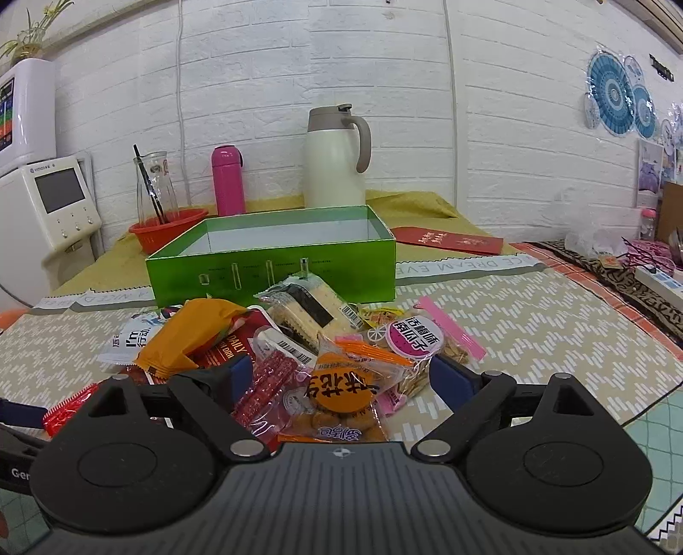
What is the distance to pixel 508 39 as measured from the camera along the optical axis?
61.0 cm

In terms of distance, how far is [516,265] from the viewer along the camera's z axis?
1.382 feet

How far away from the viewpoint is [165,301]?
33.3cm

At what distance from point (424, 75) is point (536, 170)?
0.422m

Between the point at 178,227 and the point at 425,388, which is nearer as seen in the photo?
the point at 425,388

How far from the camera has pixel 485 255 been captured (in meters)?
0.471

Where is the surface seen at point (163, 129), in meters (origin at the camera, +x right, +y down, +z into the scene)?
(-0.441, -0.364, 0.634)

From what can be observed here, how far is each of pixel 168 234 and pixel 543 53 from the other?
3.629 feet

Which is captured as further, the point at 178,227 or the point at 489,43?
the point at 489,43

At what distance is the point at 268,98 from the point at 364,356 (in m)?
0.673

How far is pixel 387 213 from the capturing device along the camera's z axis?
0.740m

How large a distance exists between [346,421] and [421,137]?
72.0cm

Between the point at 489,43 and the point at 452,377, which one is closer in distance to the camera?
the point at 452,377

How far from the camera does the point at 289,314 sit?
0.251 meters

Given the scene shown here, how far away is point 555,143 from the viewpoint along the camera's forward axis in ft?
2.411

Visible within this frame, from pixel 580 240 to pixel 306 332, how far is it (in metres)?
0.788

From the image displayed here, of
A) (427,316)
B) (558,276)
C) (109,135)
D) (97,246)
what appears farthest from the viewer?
(97,246)

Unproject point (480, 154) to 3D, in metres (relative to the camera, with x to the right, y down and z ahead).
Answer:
(0.362, -0.322, 0.738)

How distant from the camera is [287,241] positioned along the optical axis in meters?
0.526

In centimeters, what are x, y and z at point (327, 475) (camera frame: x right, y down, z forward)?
(-0.3, 3.5, 4.9)

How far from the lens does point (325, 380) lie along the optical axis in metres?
0.173

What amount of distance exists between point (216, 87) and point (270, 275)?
579 mm

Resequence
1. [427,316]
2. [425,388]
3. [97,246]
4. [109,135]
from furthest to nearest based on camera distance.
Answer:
[97,246]
[109,135]
[427,316]
[425,388]
